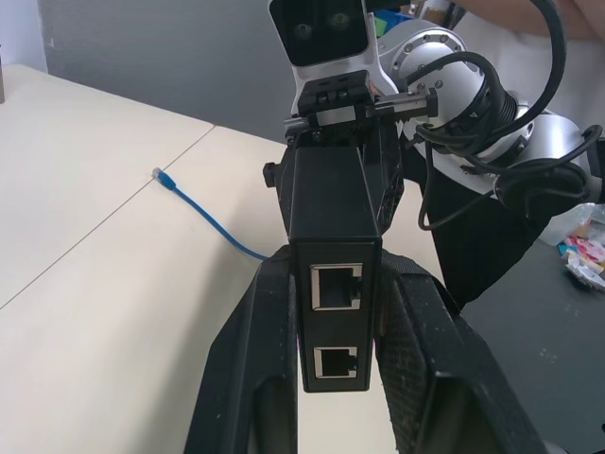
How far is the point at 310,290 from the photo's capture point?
85mm

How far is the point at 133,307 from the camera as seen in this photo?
316 mm

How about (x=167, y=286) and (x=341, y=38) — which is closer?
(x=341, y=38)

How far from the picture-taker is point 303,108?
18.6cm

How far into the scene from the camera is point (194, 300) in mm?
343

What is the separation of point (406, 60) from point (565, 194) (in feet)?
0.512

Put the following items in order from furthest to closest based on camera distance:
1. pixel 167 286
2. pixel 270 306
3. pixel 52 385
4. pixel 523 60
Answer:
pixel 523 60
pixel 167 286
pixel 52 385
pixel 270 306

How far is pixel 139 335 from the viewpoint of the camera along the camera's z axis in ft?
0.974

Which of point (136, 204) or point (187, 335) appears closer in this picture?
point (187, 335)

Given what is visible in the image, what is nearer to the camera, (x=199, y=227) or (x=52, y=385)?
(x=52, y=385)

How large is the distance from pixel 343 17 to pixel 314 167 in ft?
0.335

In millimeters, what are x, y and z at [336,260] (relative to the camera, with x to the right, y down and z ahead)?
(7, 7, 82)

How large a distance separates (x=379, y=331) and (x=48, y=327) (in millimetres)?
298

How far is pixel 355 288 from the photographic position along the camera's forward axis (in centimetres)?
8.4

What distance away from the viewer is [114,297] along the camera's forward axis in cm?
32.0

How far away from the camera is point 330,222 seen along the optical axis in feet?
0.279

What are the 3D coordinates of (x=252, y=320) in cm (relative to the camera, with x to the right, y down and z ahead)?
(-0.9, 1.6, 6.6)

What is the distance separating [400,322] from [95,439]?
25.1cm

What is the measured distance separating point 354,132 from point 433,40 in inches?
4.88

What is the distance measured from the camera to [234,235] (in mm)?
434

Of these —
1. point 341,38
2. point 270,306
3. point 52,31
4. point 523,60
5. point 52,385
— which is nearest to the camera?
point 270,306

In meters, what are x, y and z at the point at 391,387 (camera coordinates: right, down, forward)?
(0.017, 0.032, 0.074)

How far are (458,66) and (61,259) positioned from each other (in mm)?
365
